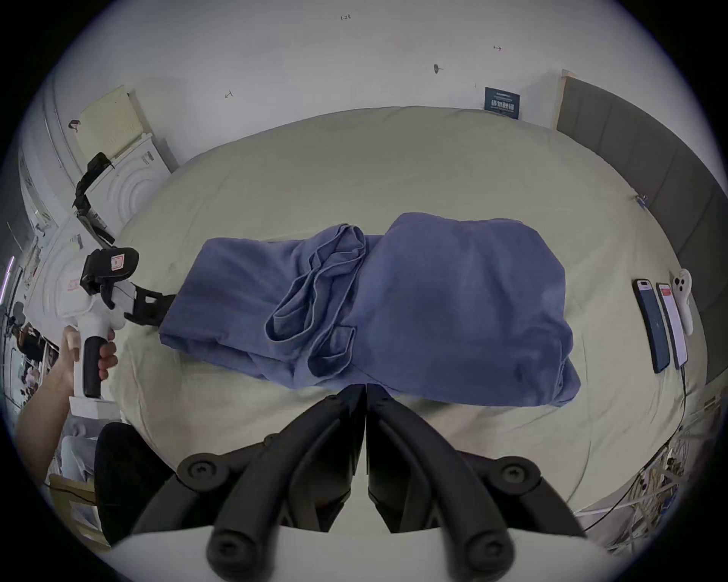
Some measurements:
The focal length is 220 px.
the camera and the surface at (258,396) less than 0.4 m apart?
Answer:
Yep.
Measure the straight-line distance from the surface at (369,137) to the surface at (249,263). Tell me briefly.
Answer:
That's roughly 0.415 m.
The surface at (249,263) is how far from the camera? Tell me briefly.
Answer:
Around 0.227 m.
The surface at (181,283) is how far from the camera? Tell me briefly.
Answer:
Approximately 0.255 m.
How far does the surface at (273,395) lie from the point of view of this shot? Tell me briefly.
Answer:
Estimated at 0.164 m.
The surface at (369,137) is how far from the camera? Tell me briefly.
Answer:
It's 0.426 m away.
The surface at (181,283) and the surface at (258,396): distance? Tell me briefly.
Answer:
0.233 m or so.
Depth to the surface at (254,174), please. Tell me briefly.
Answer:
I'd say 0.407 m.
